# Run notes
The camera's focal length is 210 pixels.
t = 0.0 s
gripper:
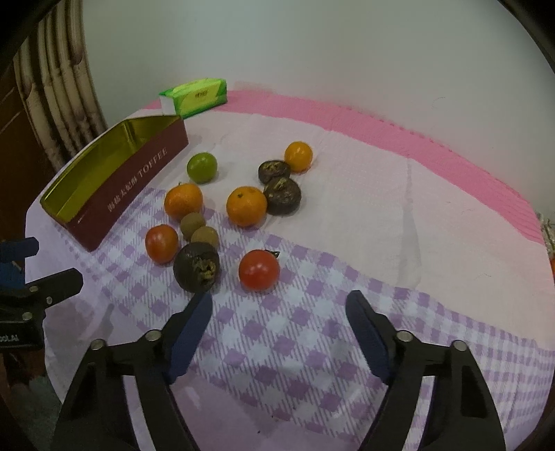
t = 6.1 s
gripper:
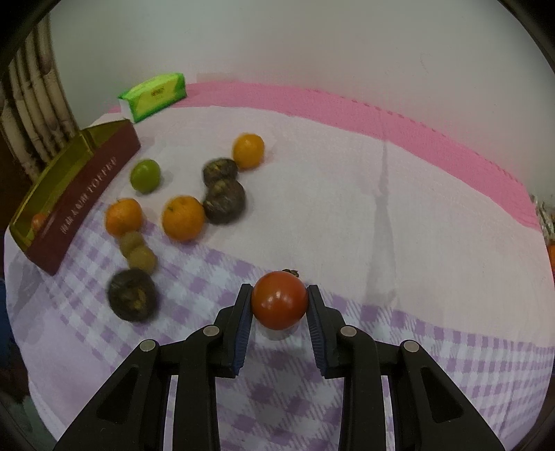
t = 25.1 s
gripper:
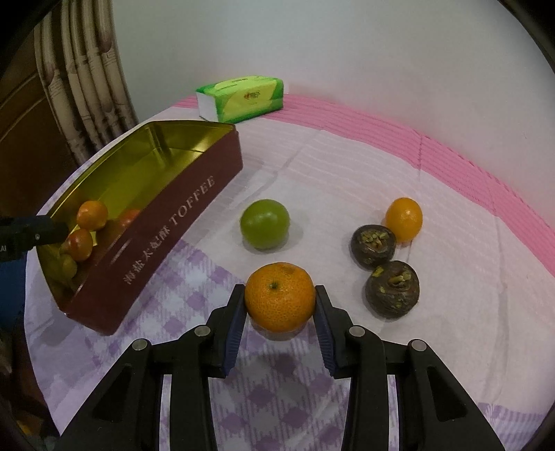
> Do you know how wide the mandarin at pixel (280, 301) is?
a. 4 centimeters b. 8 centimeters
a
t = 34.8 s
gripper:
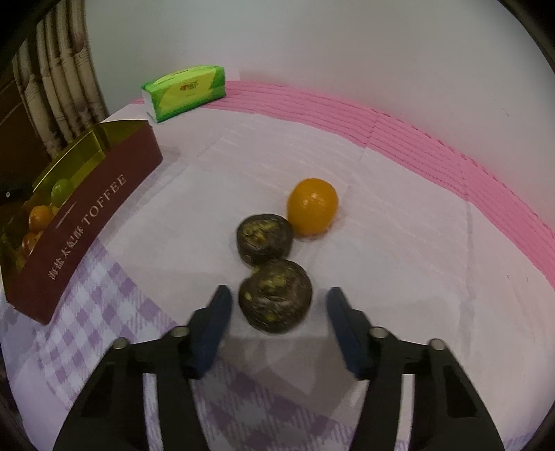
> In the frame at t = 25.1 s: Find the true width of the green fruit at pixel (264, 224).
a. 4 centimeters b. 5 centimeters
a
